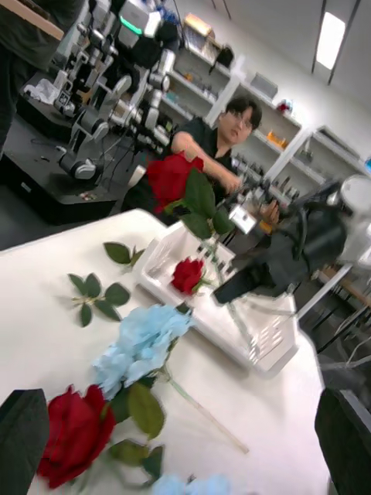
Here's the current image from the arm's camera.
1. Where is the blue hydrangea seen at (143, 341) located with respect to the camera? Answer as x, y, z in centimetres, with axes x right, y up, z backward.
(-4.9, -11.4, -36.7)
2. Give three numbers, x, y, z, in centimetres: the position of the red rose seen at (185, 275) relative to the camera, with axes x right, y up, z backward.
(0.5, -6.5, -70.8)
